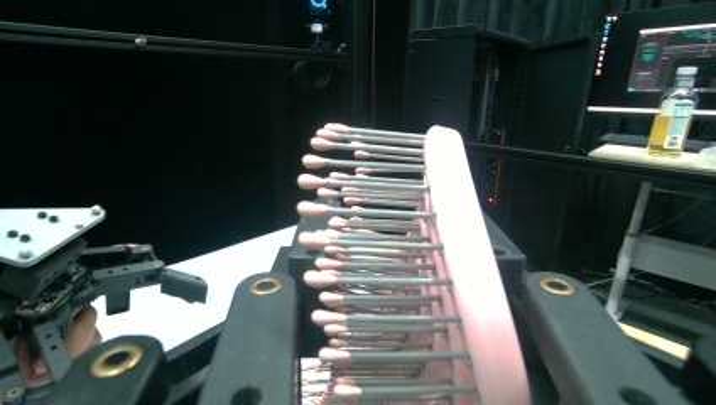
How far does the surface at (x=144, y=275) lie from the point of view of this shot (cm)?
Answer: Around 29.4 cm
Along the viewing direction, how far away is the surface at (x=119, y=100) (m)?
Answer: Around 1.008 m
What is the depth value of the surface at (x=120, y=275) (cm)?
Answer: Around 28.0 cm
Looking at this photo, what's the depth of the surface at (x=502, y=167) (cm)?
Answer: Around 197.7 cm
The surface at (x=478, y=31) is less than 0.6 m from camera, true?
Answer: No
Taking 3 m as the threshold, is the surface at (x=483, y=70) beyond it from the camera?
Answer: No
